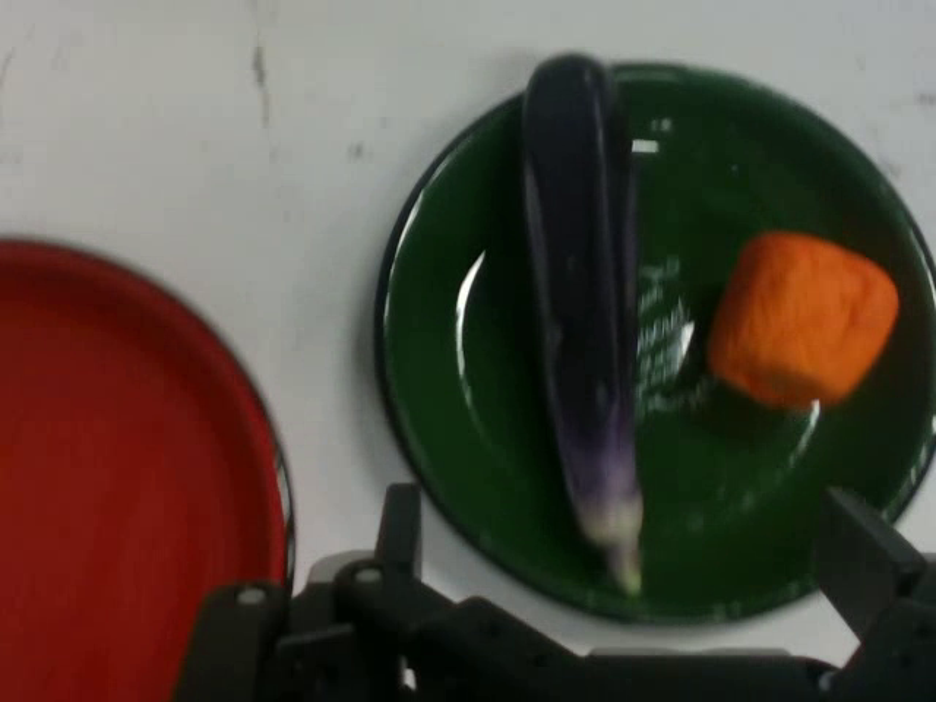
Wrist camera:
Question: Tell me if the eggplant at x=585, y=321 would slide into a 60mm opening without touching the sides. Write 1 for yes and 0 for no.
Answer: 1

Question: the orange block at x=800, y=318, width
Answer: 59mm

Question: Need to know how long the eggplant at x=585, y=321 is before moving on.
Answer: 180mm

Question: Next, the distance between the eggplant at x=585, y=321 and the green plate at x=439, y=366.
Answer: 70mm

